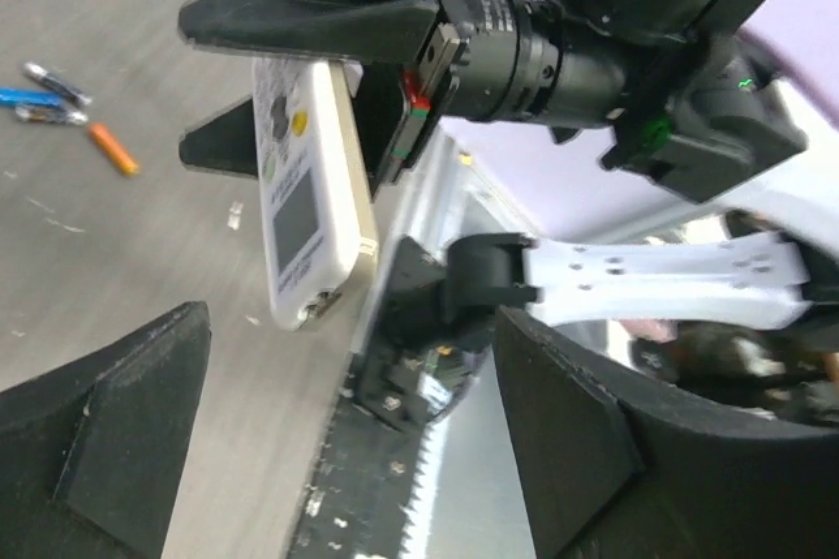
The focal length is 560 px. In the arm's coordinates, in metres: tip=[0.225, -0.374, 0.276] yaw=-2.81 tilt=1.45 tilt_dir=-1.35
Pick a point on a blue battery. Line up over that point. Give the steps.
Blue battery: at (8, 97)
Going straight down, the gripper lands at: (319, 330)
Error right in the picture ~ -0.091 m
Error up in the picture ~ 0.213 m
Picture right, in the arm's axes = (cos(yaw), sin(yaw)) = (cos(-2.81), sin(-2.81)) = (-0.946, -0.326)
Picture up, in the arm's axes = (-sin(yaw), cos(yaw)) = (0.326, -0.946)
Move = error right * picture right + error up * picture up = -0.091 * (-0.946, -0.326) + 0.213 * (0.326, -0.946) = (0.156, -0.172) m
Target = tip + move = (0.225, -0.374) + (0.156, -0.172) = (0.381, -0.546) m
Length of the move = sqrt(0.156**2 + (-0.172)**2) = 0.232 m
Lined up already (within 0.02 m)? 0.232 >= 0.02, so no
